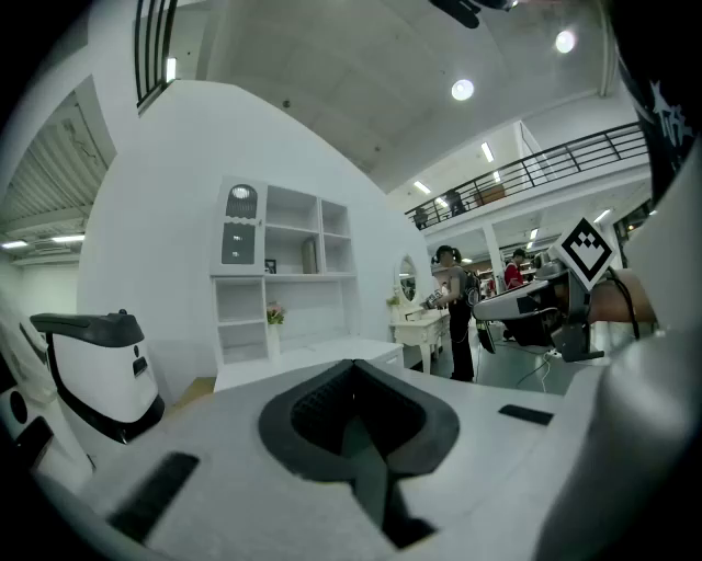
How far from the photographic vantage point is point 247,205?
86.7 cm

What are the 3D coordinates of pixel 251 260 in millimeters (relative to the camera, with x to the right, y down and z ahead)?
(-559, -115, 851)

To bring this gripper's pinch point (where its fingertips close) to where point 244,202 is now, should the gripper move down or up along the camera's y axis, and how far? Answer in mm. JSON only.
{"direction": "up", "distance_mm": 534}

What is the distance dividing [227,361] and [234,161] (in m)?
1.526

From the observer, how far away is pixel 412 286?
229.6cm

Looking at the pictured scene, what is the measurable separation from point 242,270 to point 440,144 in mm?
6115

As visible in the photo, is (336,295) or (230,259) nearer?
(230,259)

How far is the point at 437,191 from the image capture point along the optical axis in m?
5.699

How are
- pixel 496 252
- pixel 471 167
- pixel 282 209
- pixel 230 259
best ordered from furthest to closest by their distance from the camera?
1. pixel 471 167
2. pixel 496 252
3. pixel 282 209
4. pixel 230 259

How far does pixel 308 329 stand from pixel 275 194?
1.059m

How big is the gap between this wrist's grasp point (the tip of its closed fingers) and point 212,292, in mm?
944

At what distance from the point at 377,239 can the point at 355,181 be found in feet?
2.666

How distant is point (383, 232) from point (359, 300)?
1.118 metres

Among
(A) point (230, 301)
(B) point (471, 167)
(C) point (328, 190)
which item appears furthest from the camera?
(B) point (471, 167)

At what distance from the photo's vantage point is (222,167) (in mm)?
971

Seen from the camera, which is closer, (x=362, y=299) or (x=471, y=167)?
(x=362, y=299)

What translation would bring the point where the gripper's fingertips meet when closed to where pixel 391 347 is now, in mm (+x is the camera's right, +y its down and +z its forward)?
(244, 371, 870)

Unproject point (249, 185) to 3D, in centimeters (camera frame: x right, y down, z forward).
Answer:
(-65.0, -61.1, 88.2)

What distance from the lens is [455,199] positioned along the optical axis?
4.103 m

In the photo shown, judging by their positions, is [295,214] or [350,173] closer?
[295,214]

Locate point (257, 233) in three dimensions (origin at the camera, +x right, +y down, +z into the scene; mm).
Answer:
(-555, -277, 888)

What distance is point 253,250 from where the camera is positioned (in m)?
0.864

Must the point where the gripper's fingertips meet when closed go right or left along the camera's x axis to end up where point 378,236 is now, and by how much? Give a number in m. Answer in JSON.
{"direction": "right", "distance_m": 0.337}

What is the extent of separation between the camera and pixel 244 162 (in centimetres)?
108.7

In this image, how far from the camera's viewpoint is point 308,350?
1074 millimetres

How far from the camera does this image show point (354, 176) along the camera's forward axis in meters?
1.924

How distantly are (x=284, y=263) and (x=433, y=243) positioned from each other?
4.451 metres
